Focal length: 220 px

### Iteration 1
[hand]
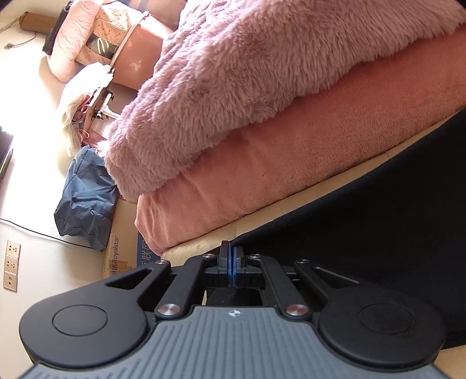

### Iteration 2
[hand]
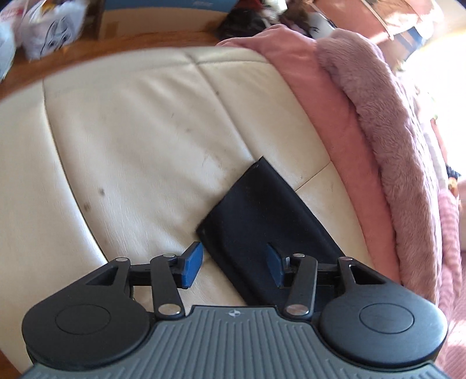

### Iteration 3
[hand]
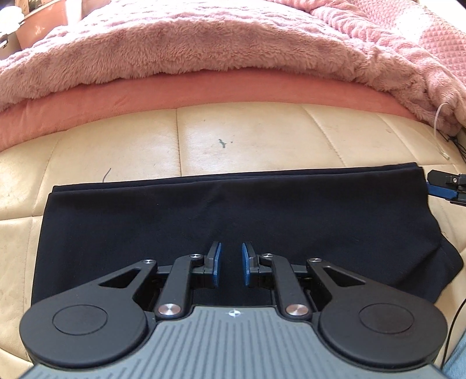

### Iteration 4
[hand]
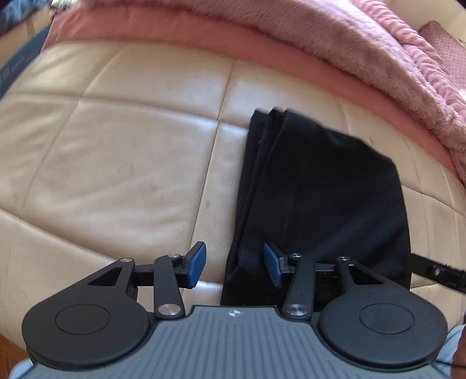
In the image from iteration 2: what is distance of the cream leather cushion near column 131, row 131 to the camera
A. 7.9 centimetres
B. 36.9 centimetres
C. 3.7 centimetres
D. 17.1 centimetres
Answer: D. 17.1 centimetres
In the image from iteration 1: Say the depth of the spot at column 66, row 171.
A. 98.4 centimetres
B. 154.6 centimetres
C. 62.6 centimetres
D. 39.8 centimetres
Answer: A. 98.4 centimetres
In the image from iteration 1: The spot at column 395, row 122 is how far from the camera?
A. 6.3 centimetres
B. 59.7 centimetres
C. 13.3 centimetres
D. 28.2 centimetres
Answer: C. 13.3 centimetres
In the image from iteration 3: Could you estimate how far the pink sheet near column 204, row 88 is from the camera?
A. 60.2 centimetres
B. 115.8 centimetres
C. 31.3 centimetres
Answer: C. 31.3 centimetres
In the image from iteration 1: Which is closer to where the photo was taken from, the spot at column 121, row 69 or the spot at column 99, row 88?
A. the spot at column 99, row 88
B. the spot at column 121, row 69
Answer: A. the spot at column 99, row 88
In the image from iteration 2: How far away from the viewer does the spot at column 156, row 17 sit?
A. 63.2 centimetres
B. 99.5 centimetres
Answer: A. 63.2 centimetres
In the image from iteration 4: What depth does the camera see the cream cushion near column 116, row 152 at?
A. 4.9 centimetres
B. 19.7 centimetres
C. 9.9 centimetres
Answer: B. 19.7 centimetres
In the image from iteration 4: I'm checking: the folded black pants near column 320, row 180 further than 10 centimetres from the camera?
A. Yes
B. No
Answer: A. Yes
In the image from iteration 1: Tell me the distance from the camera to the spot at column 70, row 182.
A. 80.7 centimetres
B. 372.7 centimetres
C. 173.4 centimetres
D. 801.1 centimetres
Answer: A. 80.7 centimetres
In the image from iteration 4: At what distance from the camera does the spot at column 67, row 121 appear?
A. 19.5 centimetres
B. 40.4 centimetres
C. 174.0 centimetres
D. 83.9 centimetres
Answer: A. 19.5 centimetres
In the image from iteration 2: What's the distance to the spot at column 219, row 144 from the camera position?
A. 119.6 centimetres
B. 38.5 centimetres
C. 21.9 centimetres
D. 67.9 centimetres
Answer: C. 21.9 centimetres
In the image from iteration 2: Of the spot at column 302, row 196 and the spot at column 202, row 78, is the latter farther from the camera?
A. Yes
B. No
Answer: B. No
